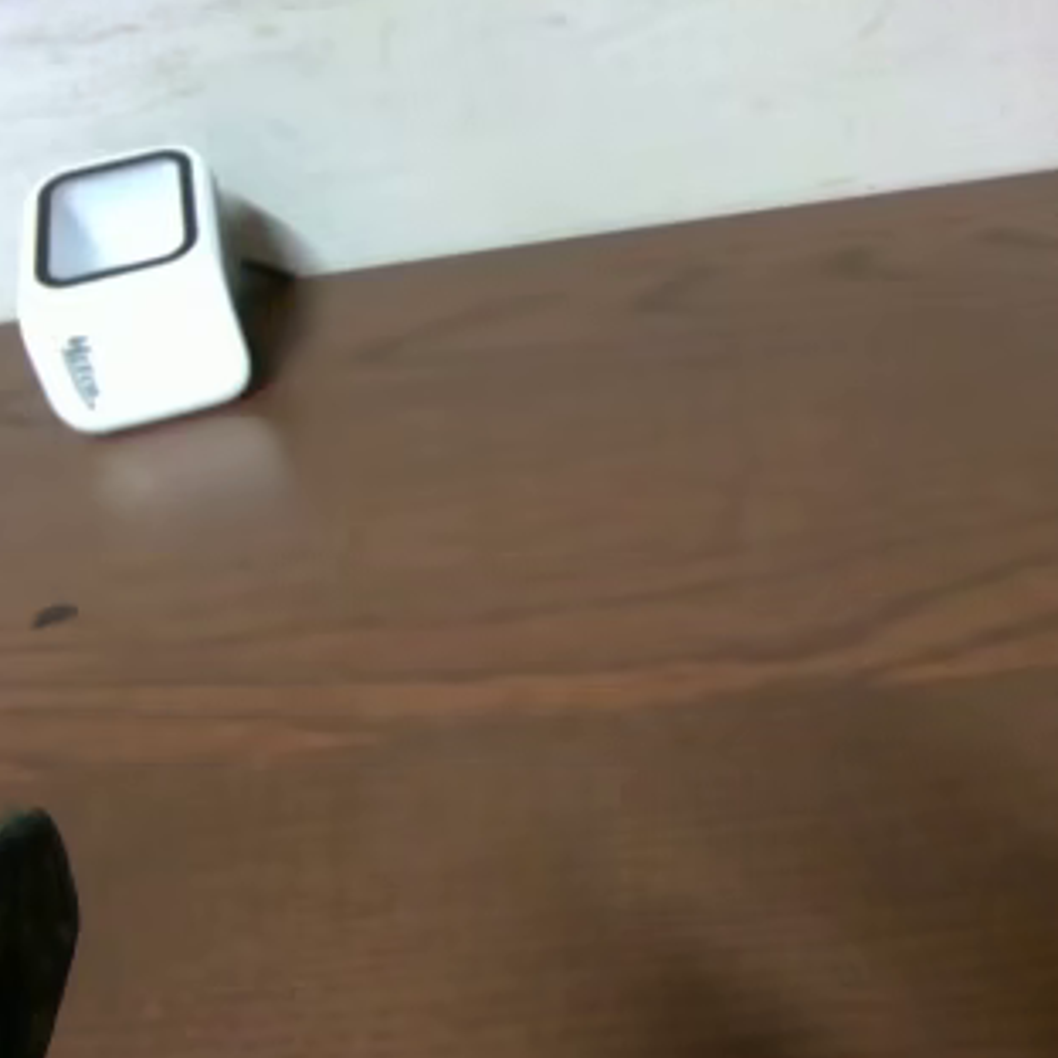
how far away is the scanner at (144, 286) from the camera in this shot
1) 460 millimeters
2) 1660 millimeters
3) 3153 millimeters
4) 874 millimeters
1)
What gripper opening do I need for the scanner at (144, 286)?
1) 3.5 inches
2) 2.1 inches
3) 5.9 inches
1)
